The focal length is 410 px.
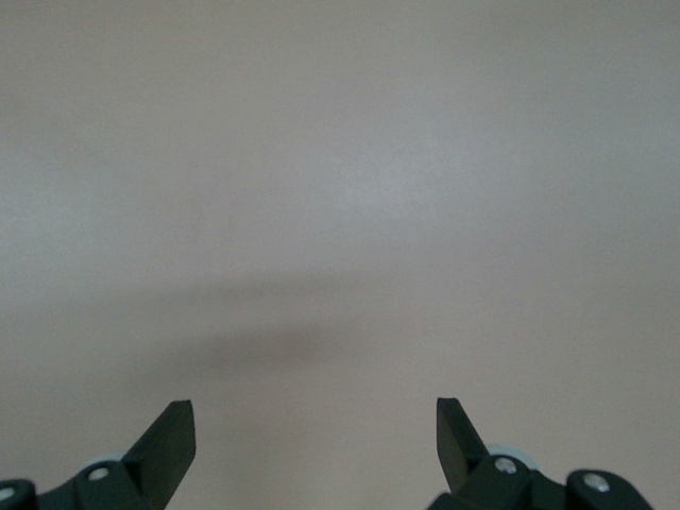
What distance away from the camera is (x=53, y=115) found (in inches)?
22.35

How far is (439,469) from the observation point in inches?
24.26

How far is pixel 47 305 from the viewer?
1.941 ft

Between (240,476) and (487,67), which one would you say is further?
(240,476)

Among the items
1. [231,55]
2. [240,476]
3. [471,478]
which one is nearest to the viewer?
[471,478]

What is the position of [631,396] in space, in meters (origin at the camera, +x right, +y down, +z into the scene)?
(0.431, 0.209, 0.607)

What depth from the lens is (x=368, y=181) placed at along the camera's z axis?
57.7 cm

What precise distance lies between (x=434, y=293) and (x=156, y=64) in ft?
1.649

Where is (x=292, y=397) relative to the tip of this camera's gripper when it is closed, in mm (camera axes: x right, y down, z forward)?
(-63, 149, 441)

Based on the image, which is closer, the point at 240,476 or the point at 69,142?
the point at 69,142

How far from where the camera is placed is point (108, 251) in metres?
0.585

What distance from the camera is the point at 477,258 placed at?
58.7cm

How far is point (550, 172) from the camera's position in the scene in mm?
577

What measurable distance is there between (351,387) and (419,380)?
0.100 meters

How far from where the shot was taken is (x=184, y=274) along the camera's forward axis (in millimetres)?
588

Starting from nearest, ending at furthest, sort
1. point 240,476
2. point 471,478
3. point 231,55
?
point 471,478
point 231,55
point 240,476

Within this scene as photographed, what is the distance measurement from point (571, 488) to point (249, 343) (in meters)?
0.541

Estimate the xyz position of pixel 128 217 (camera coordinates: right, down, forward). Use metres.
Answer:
(-0.305, -0.056, 0.581)

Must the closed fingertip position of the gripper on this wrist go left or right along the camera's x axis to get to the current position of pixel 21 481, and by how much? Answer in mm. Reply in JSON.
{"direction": "left", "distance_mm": 69}

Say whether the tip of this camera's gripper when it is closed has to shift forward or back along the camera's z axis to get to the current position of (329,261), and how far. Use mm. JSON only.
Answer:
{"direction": "forward", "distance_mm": 423}

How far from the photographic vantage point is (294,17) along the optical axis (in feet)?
1.826

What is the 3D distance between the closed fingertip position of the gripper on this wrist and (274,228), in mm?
439

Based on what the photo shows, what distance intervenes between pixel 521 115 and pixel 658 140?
0.198m

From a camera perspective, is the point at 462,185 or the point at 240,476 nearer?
the point at 462,185

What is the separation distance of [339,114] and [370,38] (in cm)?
11.0

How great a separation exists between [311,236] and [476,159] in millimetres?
255

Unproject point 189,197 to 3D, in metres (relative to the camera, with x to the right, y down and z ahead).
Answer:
(-0.216, -0.084, 0.578)
